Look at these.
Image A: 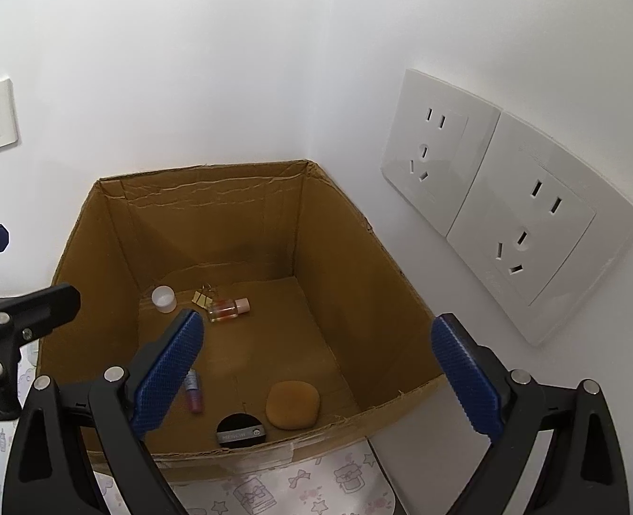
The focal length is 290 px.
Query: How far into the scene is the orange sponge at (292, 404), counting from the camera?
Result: Approximately 31 centimeters
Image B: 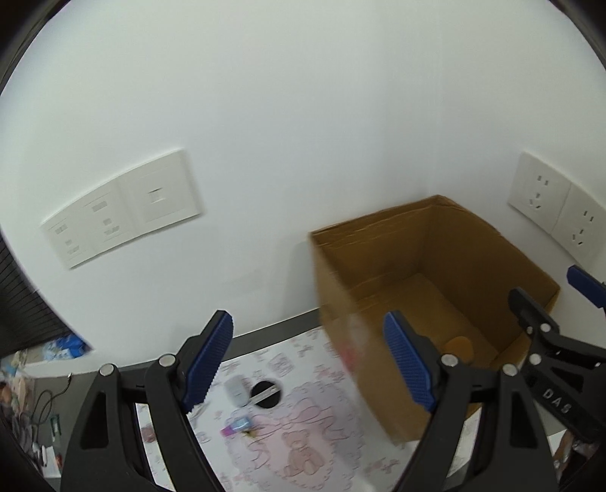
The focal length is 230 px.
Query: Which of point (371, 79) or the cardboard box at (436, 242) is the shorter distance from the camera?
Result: Point (371, 79)
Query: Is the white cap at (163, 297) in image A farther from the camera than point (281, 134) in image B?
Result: Yep
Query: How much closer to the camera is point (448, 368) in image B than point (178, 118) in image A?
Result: 22 centimeters
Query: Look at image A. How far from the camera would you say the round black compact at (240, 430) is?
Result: Approximately 28 centimeters
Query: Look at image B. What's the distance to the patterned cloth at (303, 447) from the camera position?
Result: Approximately 27 centimeters
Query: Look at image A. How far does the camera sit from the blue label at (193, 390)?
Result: Approximately 31 centimeters
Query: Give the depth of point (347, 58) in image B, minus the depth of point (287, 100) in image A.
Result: -10 centimeters
